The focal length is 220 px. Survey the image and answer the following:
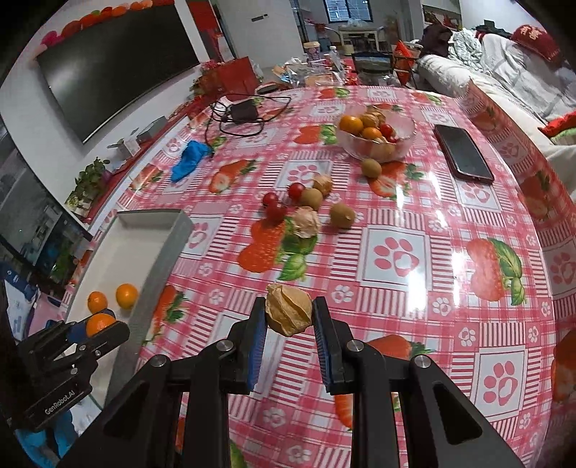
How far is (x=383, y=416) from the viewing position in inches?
1.68

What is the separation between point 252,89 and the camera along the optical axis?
2.362 meters

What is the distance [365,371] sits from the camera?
62mm

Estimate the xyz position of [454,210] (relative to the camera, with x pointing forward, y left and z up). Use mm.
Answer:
(214, -199, 43)

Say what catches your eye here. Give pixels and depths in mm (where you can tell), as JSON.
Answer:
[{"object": "husked fruit", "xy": [289, 314], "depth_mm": 105}, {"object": "bench", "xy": [441, 63]}]

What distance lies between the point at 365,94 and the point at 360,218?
0.431m

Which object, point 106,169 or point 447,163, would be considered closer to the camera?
point 447,163

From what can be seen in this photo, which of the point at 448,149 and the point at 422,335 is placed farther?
the point at 448,149

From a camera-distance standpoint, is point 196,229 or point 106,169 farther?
point 106,169

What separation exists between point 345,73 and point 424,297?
3.347 ft

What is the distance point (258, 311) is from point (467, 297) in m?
0.194

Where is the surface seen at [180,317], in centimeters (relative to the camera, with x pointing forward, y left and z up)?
(21.9, 12.3, -8.0)

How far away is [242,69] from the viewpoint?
2053mm

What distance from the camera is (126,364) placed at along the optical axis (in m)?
0.177

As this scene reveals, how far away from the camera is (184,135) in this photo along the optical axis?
495 millimetres

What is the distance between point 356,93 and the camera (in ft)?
1.522

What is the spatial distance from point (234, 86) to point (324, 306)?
2.746m

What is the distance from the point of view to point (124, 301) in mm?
214
